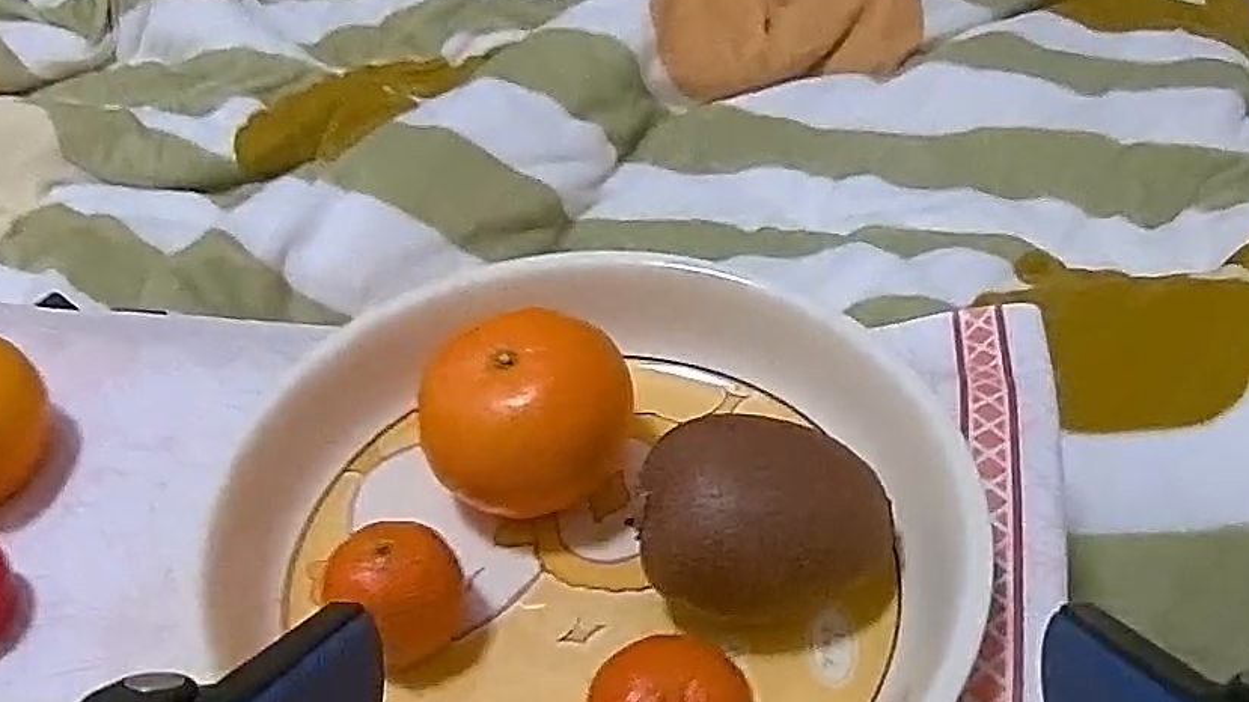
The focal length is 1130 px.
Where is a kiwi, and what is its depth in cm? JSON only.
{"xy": [766, 532], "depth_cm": 25.9}
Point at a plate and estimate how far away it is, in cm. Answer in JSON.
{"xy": [969, 479], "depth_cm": 27.7}
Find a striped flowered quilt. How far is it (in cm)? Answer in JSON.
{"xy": [537, 131], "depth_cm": 72.7}
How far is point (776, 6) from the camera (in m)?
0.863
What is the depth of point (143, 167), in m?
0.760
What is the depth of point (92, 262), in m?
0.686
